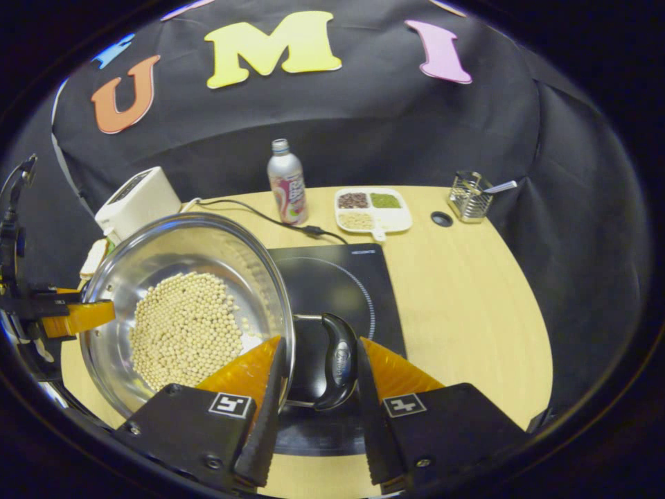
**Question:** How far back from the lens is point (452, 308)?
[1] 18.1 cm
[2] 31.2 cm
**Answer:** [2]

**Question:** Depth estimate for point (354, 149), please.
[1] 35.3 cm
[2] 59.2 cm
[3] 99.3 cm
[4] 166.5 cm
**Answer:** [2]

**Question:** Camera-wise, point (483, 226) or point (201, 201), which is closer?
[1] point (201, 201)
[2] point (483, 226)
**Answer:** [2]

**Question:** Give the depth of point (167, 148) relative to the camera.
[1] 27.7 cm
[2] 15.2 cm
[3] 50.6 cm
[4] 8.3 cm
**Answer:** [3]

